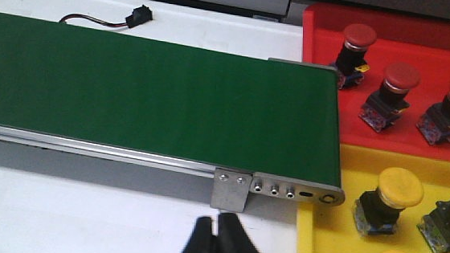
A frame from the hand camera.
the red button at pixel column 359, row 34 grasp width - 36 mm
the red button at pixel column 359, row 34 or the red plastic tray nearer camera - the red button
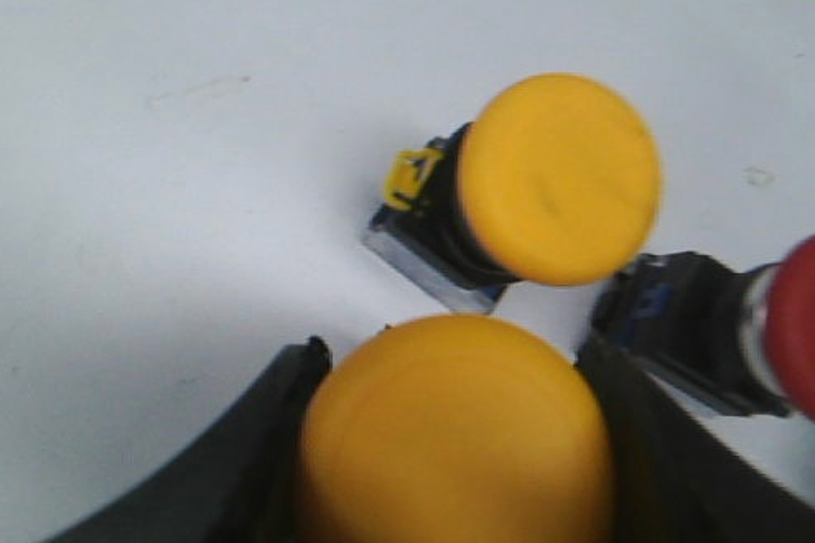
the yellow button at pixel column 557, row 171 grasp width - 37 mm
